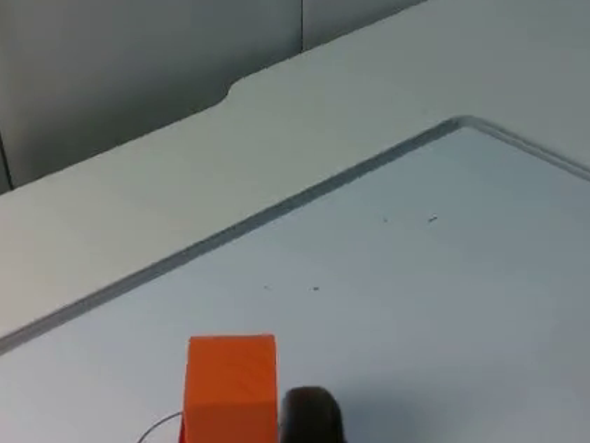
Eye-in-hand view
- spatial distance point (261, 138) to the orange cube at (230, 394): 46.0 cm
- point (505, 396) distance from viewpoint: 57.4 cm
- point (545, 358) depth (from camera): 60.2 cm
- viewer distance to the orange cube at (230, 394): 44.7 cm
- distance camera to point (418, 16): 111.4 cm
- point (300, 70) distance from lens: 99.8 cm
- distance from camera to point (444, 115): 89.6 cm
